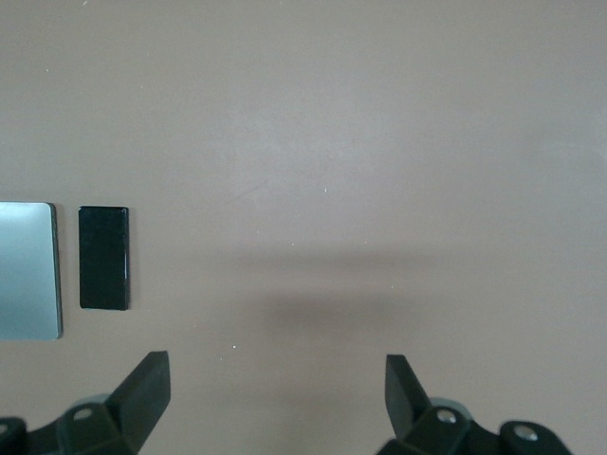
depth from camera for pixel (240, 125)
In this image, the depth of pixel (240, 125) is roughly 53.1 cm.

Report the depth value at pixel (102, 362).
Measured from the camera, pixel (102, 362) is 56.9 cm away.

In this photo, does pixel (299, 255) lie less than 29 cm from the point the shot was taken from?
no

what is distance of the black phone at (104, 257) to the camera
The camera sees the black phone at (104, 257) at a depth of 54.6 cm.

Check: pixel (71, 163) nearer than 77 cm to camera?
yes

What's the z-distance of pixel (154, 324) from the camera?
From where the picture was taken, pixel (154, 324) is about 56.2 cm away.

